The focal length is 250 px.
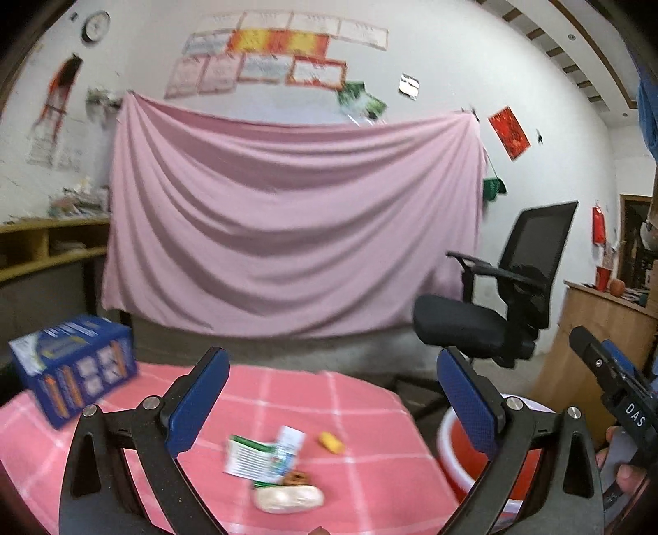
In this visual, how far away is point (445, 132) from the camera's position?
1060 mm

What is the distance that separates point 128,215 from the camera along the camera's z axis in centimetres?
83.3

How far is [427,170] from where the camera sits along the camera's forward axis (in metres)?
1.078

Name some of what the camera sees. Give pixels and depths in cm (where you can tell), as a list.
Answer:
- blue printed box (74,366)
- black office chair (466,324): 68.5 cm
- pink checked tablecloth (287,395): 34.0 cm
- green-and-white wrapper (263,455): 20.8 cm
- pink sheet (287,222): 100.9 cm

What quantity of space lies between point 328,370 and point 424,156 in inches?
46.57

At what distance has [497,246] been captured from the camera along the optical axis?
125.9 centimetres

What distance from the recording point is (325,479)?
191 mm

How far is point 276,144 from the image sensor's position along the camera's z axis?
945mm

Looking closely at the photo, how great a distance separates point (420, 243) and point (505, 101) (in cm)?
131.8

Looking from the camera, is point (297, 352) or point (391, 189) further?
point (297, 352)

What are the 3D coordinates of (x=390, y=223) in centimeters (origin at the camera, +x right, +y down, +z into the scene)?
(27.0, -24.8, 110.3)

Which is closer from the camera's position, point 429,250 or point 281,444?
point 281,444

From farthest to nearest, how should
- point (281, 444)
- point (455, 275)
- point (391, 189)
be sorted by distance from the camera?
1. point (455, 275)
2. point (391, 189)
3. point (281, 444)

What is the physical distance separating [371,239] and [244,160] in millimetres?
655

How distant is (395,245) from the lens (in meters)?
1.108

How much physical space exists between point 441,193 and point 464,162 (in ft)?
0.806

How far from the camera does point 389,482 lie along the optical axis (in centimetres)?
18.7

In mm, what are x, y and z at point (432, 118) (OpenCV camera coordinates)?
(531, -830, 1043)
